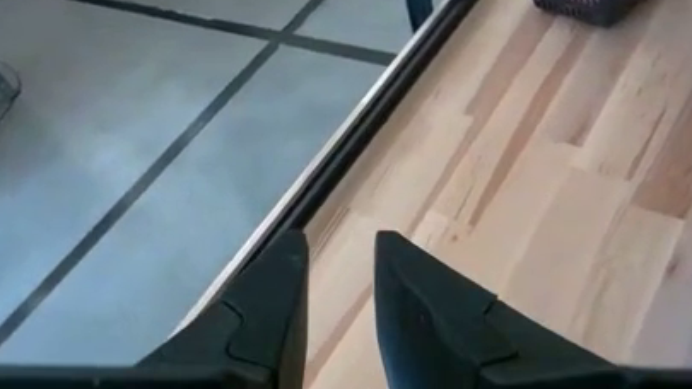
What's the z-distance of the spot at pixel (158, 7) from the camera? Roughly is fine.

~10 ft

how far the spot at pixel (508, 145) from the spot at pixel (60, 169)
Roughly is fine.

~7 ft

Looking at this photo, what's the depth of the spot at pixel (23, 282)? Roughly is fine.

~6 ft

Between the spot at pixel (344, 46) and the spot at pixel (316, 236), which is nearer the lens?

the spot at pixel (316, 236)

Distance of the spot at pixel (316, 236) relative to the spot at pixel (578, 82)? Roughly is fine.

~1 ft

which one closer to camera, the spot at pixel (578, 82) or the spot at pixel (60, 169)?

the spot at pixel (578, 82)

